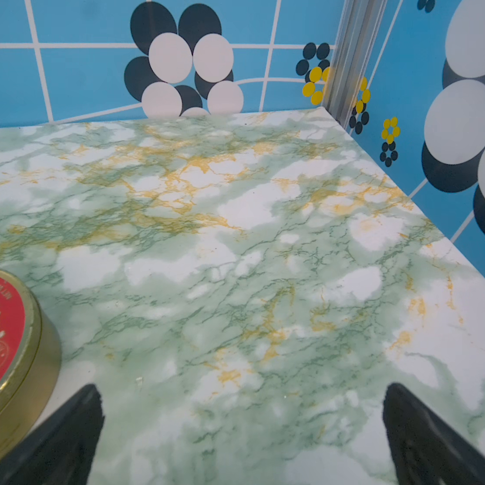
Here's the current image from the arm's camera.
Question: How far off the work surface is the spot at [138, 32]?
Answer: 0.08 metres

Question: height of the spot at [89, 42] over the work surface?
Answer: 0.07 metres

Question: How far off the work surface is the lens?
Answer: 0.18 metres

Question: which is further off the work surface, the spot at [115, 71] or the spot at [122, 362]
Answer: the spot at [115, 71]

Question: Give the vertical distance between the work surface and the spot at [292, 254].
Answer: 0.00 metres

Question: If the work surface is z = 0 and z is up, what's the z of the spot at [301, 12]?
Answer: 0.11 metres

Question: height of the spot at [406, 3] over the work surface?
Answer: 0.13 metres

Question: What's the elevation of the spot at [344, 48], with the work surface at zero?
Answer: 0.07 metres

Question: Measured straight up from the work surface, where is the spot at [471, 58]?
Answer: 0.11 metres

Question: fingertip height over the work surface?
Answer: 0.08 metres

